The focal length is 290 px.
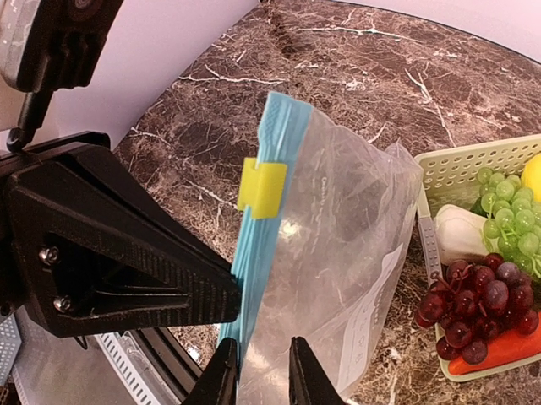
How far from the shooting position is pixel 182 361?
0.335 metres

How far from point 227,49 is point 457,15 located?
1.637 feet

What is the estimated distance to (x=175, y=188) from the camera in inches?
18.25

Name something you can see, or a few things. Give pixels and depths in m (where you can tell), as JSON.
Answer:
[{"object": "zipper", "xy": [264, 244], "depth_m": 0.079}, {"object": "bag", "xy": [338, 244]}]

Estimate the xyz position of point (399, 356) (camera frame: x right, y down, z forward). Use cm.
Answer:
(14.4, 16.1, 25.2)

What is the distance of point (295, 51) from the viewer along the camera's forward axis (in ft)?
1.653

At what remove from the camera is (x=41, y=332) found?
17.81 inches

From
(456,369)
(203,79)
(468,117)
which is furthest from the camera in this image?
(203,79)

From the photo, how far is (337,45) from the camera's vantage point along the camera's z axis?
18.55 inches

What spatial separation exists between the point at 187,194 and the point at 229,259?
13.9 centimetres

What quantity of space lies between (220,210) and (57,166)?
1.100 ft

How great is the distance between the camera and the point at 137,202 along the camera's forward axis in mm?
87

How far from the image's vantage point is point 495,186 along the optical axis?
224 mm

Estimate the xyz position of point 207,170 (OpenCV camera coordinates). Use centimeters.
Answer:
(-8.8, -5.1, 45.2)

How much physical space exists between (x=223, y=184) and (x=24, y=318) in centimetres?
60.6

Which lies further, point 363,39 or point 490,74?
point 363,39

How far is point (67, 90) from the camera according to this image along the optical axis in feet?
1.573

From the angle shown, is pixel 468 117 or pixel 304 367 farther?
pixel 468 117
